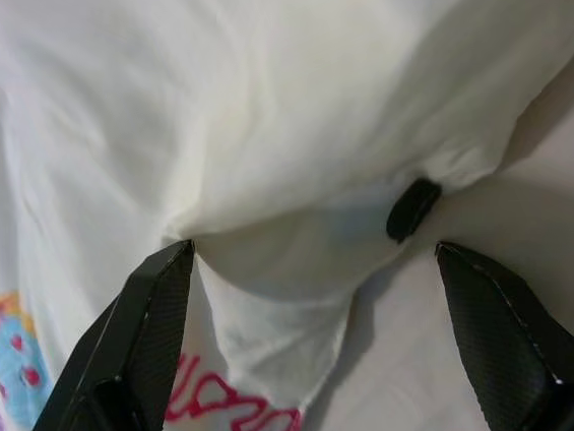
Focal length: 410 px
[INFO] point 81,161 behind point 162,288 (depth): 2.3 cm
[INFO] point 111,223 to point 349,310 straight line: 7.0 cm
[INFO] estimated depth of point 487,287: 8.5 cm
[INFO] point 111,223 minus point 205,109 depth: 2.6 cm
